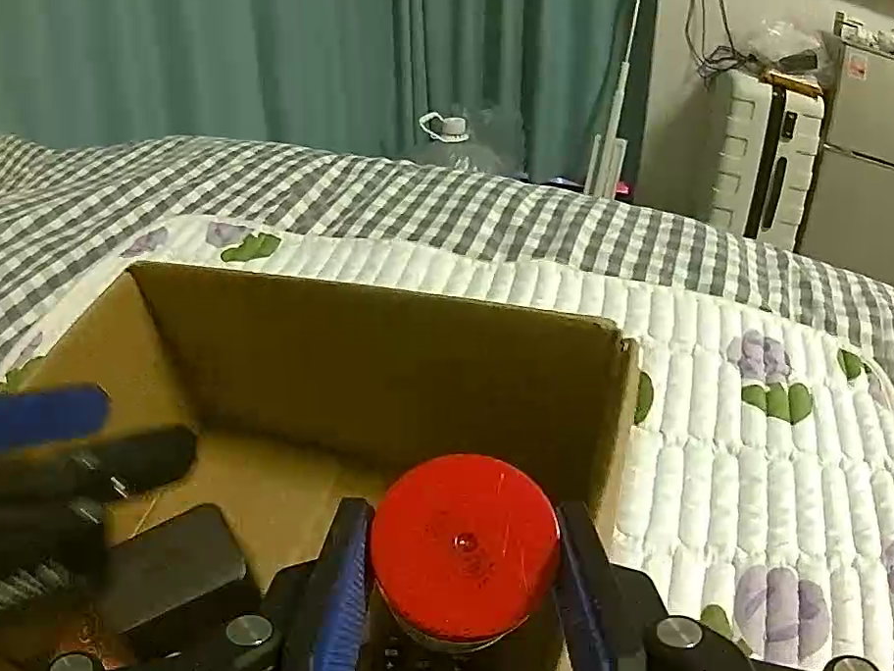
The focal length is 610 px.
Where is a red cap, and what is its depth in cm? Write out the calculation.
Location: (466, 543)
Edge pixels: (385, 496), (540, 597)
Size in the image = sqrt((540 - 385)^2 + (597 - 496)^2) = 185 px
Actual size: about 3.4 cm
Distance from the camera = focal length * actual size / size in the image = 610 * 3.4 / 185 = 11.2 cm
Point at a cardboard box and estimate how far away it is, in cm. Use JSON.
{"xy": [314, 393], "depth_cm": 26.7}
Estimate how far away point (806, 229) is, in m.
1.50
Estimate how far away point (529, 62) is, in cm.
192.5
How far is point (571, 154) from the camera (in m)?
2.10
